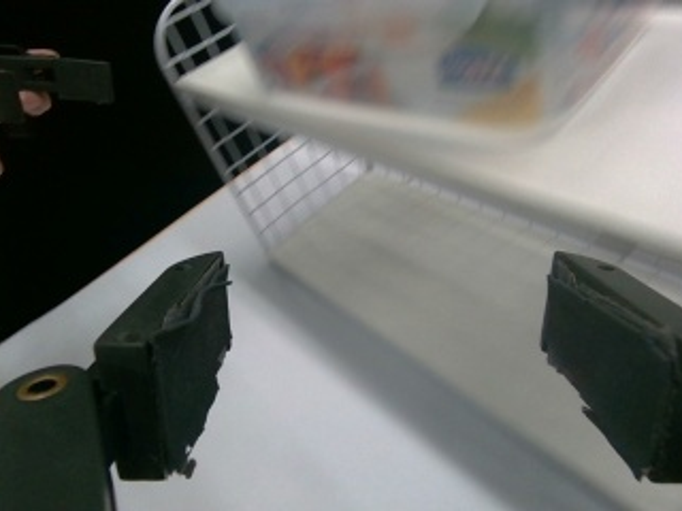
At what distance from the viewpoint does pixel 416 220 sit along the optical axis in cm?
46.3

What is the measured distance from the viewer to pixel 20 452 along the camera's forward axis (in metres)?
0.05

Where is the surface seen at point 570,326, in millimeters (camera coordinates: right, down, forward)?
(44, 14, 88)

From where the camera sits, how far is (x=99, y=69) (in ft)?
0.92

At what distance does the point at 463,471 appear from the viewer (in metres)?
0.29

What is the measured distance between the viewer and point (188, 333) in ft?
0.25

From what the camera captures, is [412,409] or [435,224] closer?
[412,409]

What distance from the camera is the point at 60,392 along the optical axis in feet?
0.20

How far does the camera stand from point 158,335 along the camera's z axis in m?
0.07

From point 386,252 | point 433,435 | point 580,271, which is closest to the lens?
point 580,271

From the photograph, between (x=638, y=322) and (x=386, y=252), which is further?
(x=386, y=252)

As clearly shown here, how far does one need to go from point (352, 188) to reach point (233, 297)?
181 millimetres

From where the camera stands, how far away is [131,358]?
6.5 centimetres

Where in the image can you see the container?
[429, 47]

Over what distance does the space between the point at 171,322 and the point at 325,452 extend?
293 mm

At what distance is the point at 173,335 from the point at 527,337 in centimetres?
31.3

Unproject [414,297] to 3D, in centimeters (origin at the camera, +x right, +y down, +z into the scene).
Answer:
(6.3, 3.6, 39.8)

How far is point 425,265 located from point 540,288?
0.10 meters
